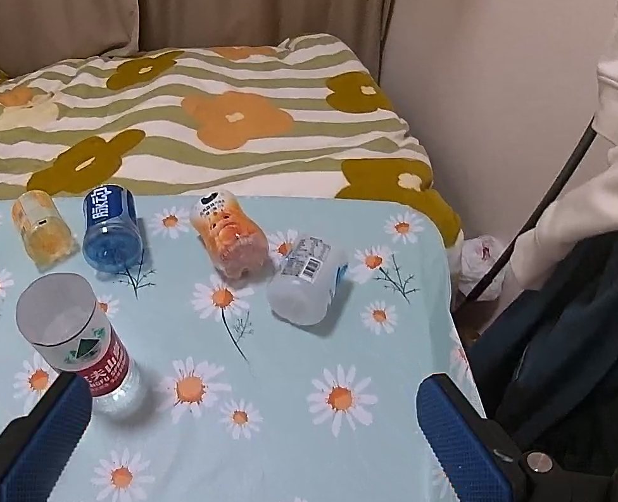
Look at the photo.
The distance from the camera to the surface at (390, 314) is 400 millimetres.
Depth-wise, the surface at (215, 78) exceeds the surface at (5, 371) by 796 millimetres.
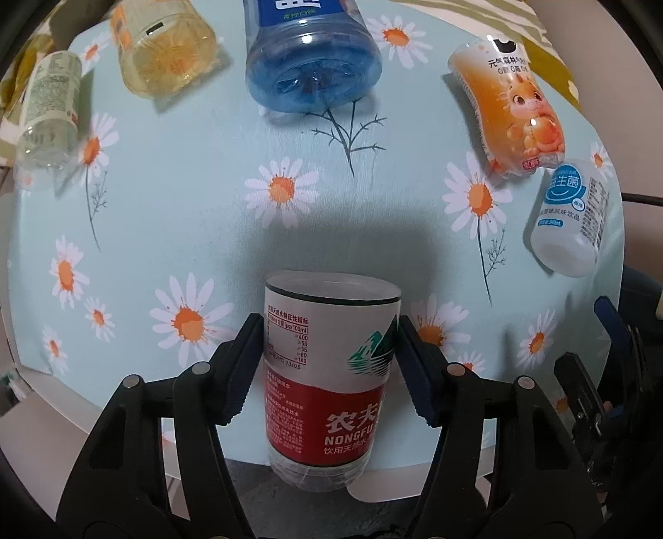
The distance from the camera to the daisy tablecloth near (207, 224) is 134 millimetres.
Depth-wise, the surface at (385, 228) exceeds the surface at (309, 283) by 44 millimetres.
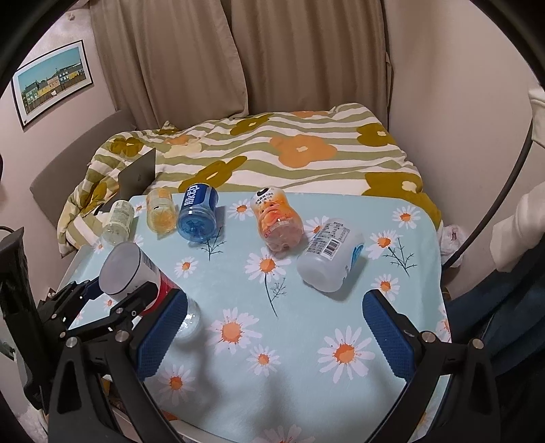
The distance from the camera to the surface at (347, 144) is 829 millimetres.
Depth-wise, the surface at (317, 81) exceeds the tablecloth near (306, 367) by 950 millimetres.
